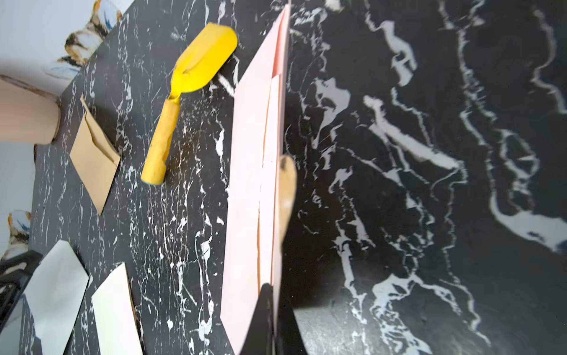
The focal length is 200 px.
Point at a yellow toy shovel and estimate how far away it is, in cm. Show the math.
Pixel: (211, 47)
Opposite edges: (142, 172), (221, 25)
Span in pixels = √((221 − 142)² + (172 − 25)²) = 167 px
Physical span ≈ 18.7 cm
Depth = focal length × physical span ÷ span in pixels = 200 × 18.7 ÷ 167 = 22.4 cm
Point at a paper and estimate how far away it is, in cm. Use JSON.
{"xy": [54, 292], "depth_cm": 40.3}
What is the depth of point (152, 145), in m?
0.236
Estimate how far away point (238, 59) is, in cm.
22.2
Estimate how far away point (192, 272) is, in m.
0.223
